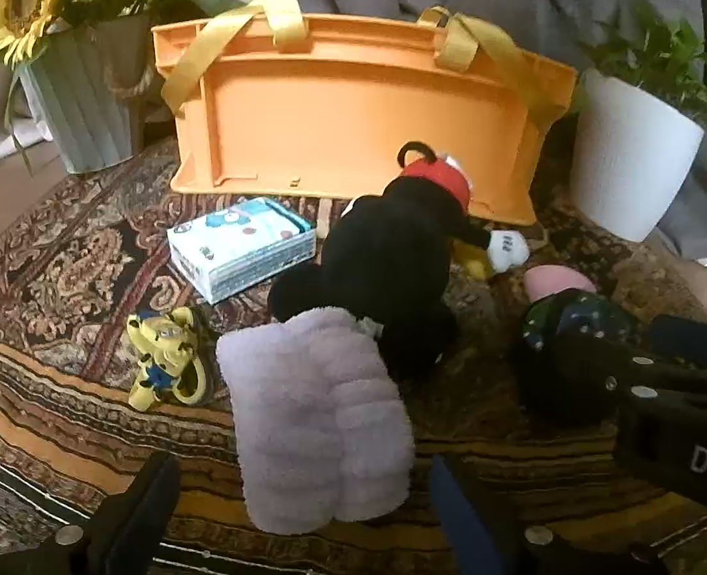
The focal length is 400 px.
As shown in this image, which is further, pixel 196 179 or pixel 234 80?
pixel 196 179

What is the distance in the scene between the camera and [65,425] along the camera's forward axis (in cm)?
13.5

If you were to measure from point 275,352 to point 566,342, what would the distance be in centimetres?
11.4

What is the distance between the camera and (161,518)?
78 mm

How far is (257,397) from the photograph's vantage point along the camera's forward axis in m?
0.109

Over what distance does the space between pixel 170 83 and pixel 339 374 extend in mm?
233

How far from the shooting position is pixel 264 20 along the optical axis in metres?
0.201

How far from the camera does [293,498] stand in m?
0.099

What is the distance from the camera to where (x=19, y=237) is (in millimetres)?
249

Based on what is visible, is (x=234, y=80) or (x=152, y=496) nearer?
(x=152, y=496)

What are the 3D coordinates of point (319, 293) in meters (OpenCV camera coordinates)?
(-0.016, 0.003, 0.186)

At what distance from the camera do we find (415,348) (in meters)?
0.170

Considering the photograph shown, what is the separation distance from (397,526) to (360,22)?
264mm

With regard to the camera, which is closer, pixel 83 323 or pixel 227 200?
pixel 83 323

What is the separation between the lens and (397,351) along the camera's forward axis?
17.0 cm

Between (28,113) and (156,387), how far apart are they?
25.99 inches

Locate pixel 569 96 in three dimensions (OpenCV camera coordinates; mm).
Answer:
(154, -139, 227)

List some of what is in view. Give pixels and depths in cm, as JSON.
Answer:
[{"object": "grey pot", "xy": [85, 61], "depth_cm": 26.2}, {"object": "orange basket", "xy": [353, 118], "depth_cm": 26.0}, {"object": "lilac towel", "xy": [318, 422], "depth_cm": 10.7}, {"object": "black mouse doll", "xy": [388, 273], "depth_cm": 17.9}, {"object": "rug", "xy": [4, 402], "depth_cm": 13.6}, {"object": "blue-and-white pack", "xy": [242, 248], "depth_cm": 20.0}]
